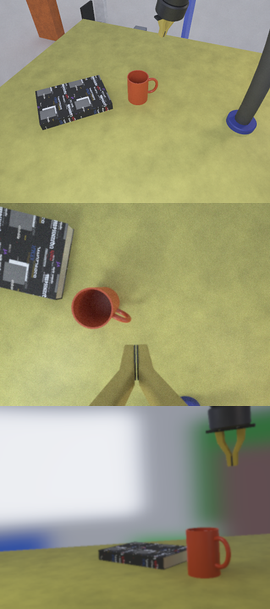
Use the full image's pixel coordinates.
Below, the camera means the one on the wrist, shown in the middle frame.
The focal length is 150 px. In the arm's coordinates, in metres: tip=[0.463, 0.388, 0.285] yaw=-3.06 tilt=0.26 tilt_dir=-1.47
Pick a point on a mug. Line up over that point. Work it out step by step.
Mug: at (97, 307)
Spot straight below the gripper: (135, 308)
Gap right in the image: about -0.092 m
Gap up in the image: about 0.005 m
Image right, in the arm's axes = (cos(yaw), sin(yaw)) = (cos(-3.06), sin(-3.06)) = (-0.997, -0.082)
Image up, in the arm's axes = (-sin(yaw), cos(yaw)) = (0.082, -0.997)
Move = gap right * image right + gap up * image up = -0.092 * (-0.997, -0.082) + 0.005 * (0.082, -0.997) = (0.092, 0.003) m
Goal = tip + move = (0.463, 0.388) + (0.092, 0.003) = (0.555, 0.391) m
Distance to move = sqrt(0.092^2 + 0.003^2) = 0.092 m
Lined up to begin with (within 0.02 m)? 0.092 >= 0.02, so no
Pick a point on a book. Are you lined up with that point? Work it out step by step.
Book: at (33, 253)
Spot straight below the gripper: (135, 308)
Gap right in the image: about -0.214 m
Gap up in the image: about 0.127 m
Image right, in the arm's axes = (cos(yaw), sin(yaw)) = (cos(-3.06), sin(-3.06)) = (-0.997, -0.082)
Image up, in the arm's axes = (-sin(yaw), cos(yaw)) = (0.082, -0.997)
Move = gap right * image right + gap up * image up = -0.214 * (-0.997, -0.082) + 0.127 * (0.082, -0.997) = (0.224, -0.109) m
Goal = tip + move = (0.463, 0.388) + (0.224, -0.109) = (0.687, 0.279) m
Distance to move = sqrt(0.224^2 + (-0.109)^2) = 0.249 m
Lined up (within 0.02 m)? 0.249 >= 0.02, so no
